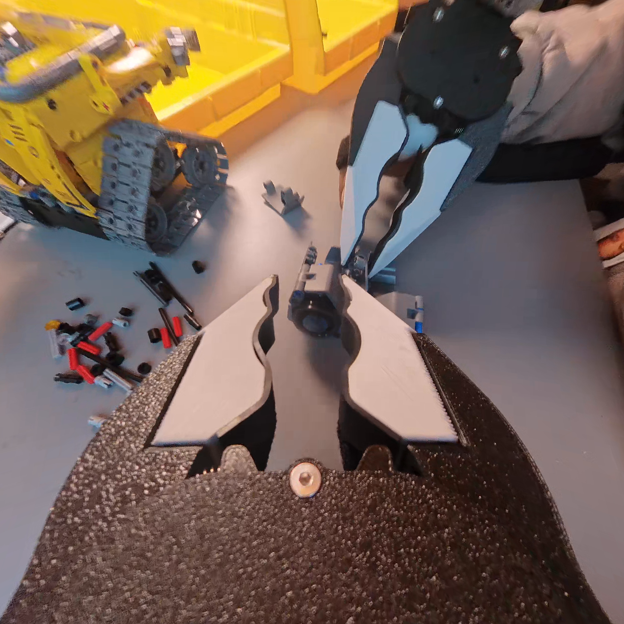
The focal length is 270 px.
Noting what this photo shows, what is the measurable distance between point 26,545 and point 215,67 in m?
0.534

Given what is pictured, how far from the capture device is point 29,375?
0.601ft

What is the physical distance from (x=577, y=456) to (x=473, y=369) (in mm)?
71

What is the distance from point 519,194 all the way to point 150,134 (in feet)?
1.107

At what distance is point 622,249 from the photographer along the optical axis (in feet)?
0.773

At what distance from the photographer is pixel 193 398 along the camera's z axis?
0.073m

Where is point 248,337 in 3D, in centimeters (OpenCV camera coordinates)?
(-2.2, 0.8, 9.4)

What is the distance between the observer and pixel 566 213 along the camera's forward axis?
0.867 ft

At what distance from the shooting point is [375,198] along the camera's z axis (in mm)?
178

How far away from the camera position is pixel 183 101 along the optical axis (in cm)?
25.5

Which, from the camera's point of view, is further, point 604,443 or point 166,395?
point 604,443

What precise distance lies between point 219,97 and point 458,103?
23.4 cm

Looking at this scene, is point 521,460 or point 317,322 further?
point 317,322

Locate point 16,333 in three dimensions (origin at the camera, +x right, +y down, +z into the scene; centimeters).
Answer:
(-21.3, 1.5, 19.7)

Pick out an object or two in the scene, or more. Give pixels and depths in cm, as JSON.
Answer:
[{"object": "beige sleeve", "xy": [568, 71], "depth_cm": 21.5}, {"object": "yellow tracked brick vehicle", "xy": [106, 166], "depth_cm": 18.8}, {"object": "grey tabletop", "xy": [480, 334], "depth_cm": 20.2}, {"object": "grey brick sub-assembly", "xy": [317, 299], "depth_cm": 16.5}]

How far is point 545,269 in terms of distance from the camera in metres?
0.232

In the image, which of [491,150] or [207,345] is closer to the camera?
[207,345]

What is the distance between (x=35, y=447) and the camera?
16.3 cm
